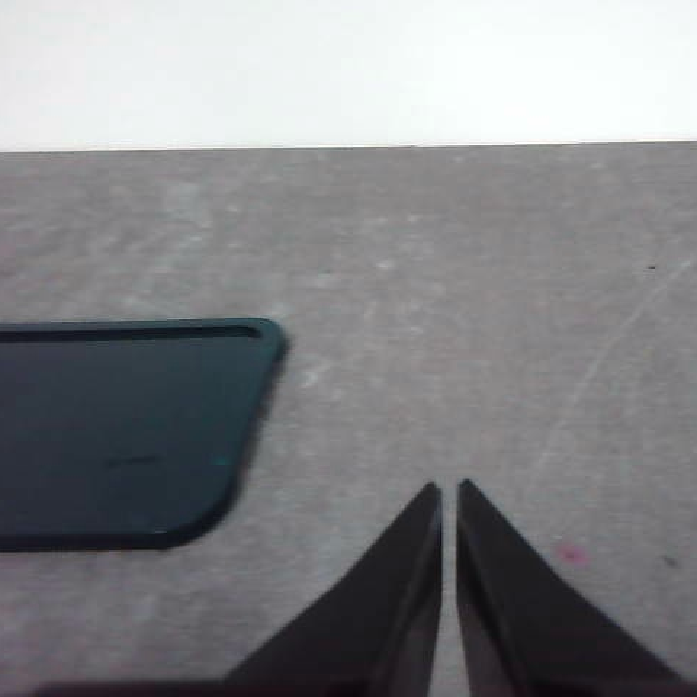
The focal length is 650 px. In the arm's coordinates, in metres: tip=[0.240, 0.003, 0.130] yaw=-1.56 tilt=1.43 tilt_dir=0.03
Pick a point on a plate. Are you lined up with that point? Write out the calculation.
Plate: pixel (102, 427)
Spot straight below the gripper: below the image
Offset right in the image ≈ -0.173 m
Offset up in the image ≈ 0.162 m
Image right, in the arm's axes = (cos(yaw), sin(yaw)) = (cos(-1.56), sin(-1.56)) = (0.011, -1.000)
Image up, in the arm's axes = (-sin(yaw), cos(yaw)) = (1.000, 0.011)
Move = offset right * image right + offset up * image up = -0.173 * (0.011, -1.000) + 0.162 * (1.000, 0.011) = (0.160, 0.175) m
Goal = tip + move = (0.240, 0.003) + (0.160, 0.175) = (0.400, 0.178) m
Distance to move = sqrt(0.160^2 + 0.175^2) = 0.237 m
Lined up (within 0.02 m)? 0.237 >= 0.02, so no
